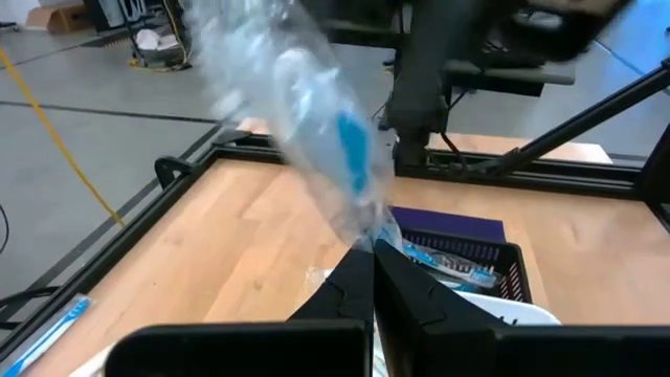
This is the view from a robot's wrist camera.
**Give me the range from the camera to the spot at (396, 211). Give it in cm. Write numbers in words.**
fifty-one centimetres

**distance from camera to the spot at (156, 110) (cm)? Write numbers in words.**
two hundred ninety-four centimetres

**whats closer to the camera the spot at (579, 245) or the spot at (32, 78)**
the spot at (579, 245)

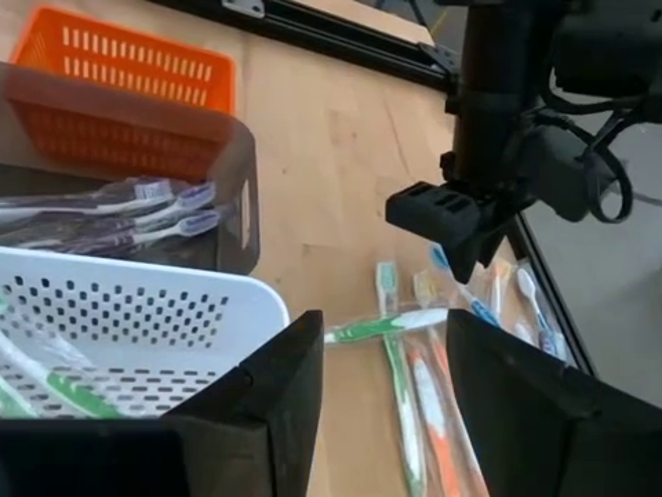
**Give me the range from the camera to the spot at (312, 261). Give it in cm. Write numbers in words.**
thirty-eight centimetres

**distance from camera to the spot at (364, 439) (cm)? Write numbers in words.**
thirty centimetres

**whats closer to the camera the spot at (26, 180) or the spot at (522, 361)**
the spot at (522, 361)

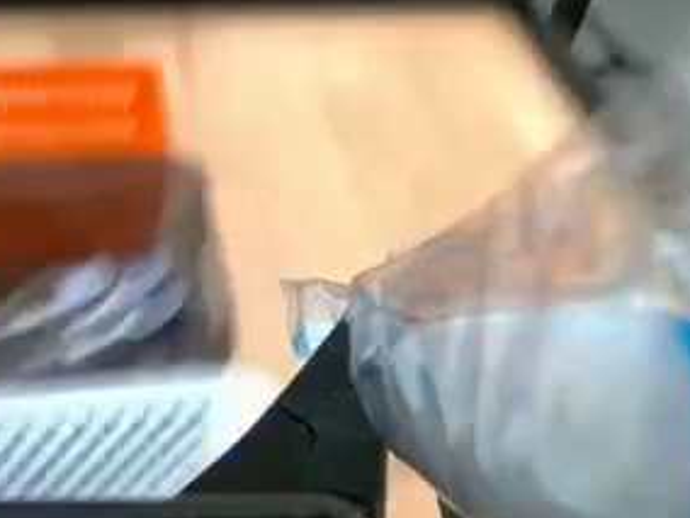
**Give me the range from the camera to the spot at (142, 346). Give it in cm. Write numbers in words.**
forty centimetres

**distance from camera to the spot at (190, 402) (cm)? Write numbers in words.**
thirty-one centimetres

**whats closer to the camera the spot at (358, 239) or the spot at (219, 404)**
the spot at (219, 404)

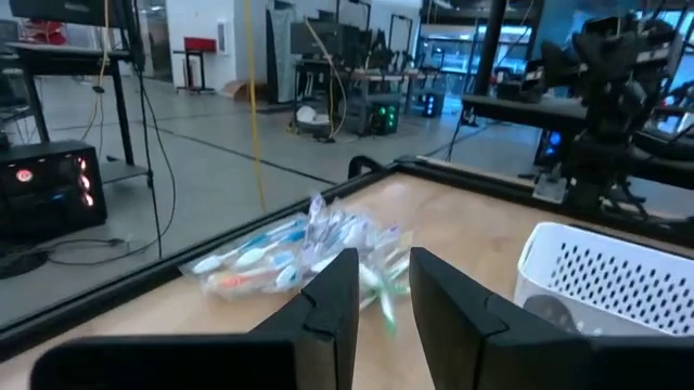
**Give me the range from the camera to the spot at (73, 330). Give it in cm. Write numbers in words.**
twenty-nine centimetres

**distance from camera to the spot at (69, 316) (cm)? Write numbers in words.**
twenty-nine centimetres

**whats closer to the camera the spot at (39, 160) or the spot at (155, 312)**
the spot at (155, 312)

